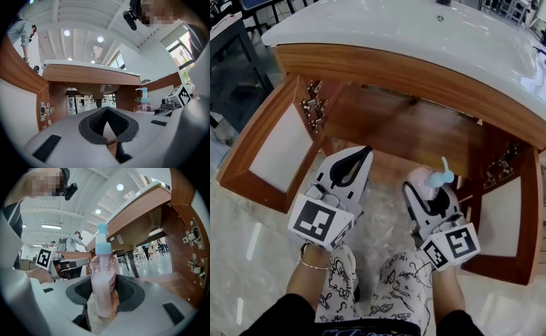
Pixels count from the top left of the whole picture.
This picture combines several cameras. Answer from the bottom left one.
> how far pixel <59, 234> from the bottle at <101, 289>
Answer in mm. Answer in JSON.
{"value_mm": 4215}
> Could you tell me how far apart pixel <87, 278> and pixel <130, 238> really are? Answer in mm. Answer in JSON.
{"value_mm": 266}
> Is it the case that pixel <94, 286> is closer to the camera than pixel <130, 238>? Answer in JSON.
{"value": true}
> What is the distance between the camera and the bottle at <101, 289>? Answer in mm. Answer in JSON.
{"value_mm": 73}
> If I'm looking through this camera, how far away is pixel <95, 268>? Answer in mm. Answer in JSON.
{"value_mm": 76}
> Give me the depth of pixel <77, 216>. Answer in mm. Answer in JSON.
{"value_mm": 1788}
> What distance separates pixel <64, 223> from the camera? Answer in mm. Answer in JSON.
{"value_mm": 2087}
